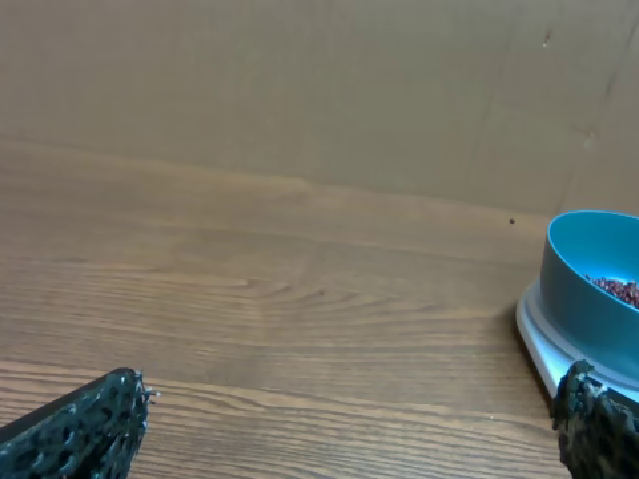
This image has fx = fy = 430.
Input: What's the range from the camera to the blue bowl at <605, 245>?
[A] 175.0 cm [B] 39.4 cm [C] 83.1 cm [D] 18.7 cm
Output: B
Input: Should you shift left or right to be lined up with the blue bowl?
[A] right [B] left
Output: A
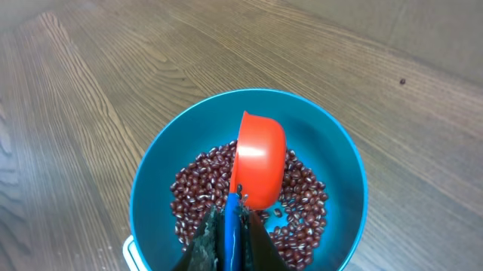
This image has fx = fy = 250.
Input: What's the range from the camera to the light blue bowl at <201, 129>?
[A] 23.7 cm [B] 12.8 cm
Output: A
Input: Should you shift left or right to be lined up with the light blue bowl?
[A] left [B] right
Output: A
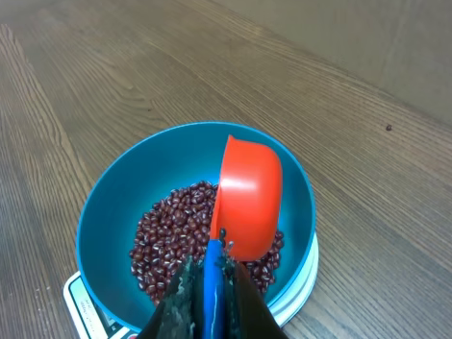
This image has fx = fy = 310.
Input: What's the range from the camera to the bowl at <174, 159>?
[A] 58.5 cm [B] 28.9 cm
Output: B
Input: Should you shift left or right to be lined up with the white scale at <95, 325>?
[A] right [B] left
Output: B
